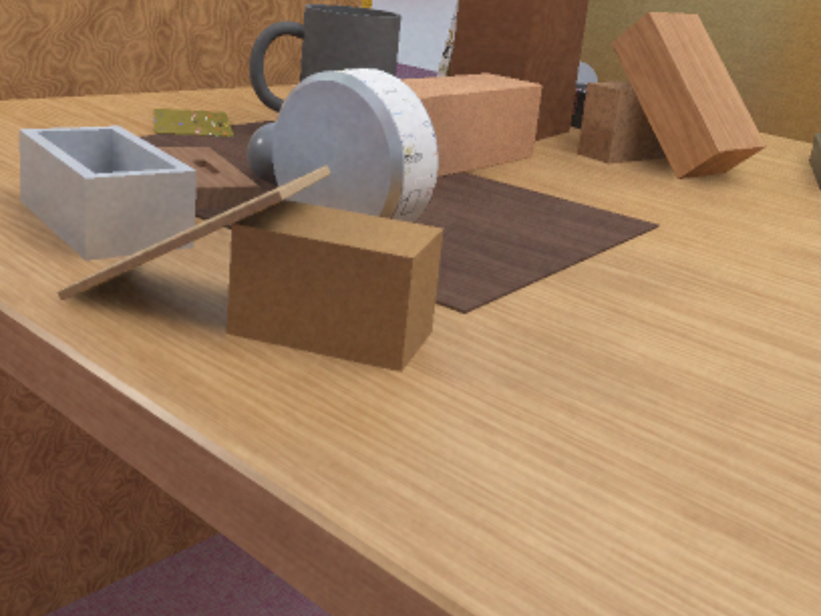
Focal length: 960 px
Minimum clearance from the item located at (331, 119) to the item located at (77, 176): 4.7 cm
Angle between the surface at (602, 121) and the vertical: 0°
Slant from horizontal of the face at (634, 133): 90°
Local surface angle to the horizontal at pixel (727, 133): 47°
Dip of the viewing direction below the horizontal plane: 22°
